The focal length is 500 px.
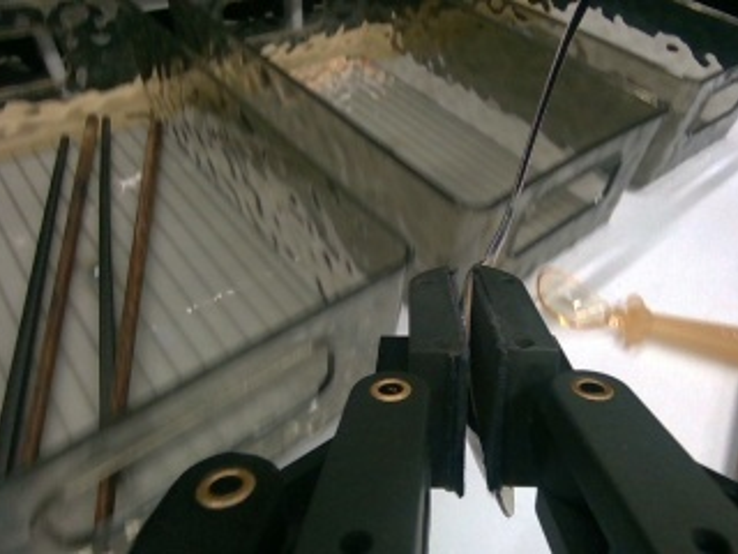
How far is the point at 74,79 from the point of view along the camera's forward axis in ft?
0.997

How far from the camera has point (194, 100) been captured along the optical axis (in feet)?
0.863

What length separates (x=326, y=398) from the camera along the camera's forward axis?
18.2 cm

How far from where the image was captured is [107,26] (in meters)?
0.297

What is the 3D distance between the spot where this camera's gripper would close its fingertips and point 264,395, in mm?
78

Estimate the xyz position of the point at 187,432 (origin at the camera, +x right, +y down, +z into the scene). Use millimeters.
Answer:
(-52, 45, 149)

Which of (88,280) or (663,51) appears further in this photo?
(663,51)

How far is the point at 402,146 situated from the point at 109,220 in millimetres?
178

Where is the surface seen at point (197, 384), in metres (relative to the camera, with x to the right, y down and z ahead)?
(-0.042, 0.026, 0.126)

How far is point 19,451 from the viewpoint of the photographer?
0.620ft

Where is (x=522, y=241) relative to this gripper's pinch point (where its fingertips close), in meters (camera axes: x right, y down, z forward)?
(0.052, -0.024, 0.117)

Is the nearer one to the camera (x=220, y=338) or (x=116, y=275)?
(x=220, y=338)

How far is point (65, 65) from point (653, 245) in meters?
0.356

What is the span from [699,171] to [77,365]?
396mm

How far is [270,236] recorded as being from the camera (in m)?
0.258

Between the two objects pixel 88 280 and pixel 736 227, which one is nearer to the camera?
pixel 88 280

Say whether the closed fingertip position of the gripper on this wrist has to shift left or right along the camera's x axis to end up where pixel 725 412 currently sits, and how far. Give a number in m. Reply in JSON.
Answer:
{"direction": "right", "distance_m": 0.142}

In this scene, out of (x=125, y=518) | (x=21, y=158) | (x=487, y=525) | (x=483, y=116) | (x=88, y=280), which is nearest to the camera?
(x=125, y=518)

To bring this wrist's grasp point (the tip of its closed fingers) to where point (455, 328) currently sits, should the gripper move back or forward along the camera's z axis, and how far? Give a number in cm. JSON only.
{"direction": "back", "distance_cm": 2.8}

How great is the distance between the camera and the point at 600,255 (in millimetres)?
277

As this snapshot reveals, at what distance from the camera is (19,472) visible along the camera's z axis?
0.110 meters

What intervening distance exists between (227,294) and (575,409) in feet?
0.659

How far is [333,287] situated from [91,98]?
20.7cm

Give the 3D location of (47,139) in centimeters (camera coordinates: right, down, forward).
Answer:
(-18.6, -8.0, 30.7)

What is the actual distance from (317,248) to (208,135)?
0.099 meters

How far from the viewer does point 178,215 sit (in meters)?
0.275

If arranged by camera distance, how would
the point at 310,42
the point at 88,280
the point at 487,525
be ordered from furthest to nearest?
1. the point at 310,42
2. the point at 88,280
3. the point at 487,525
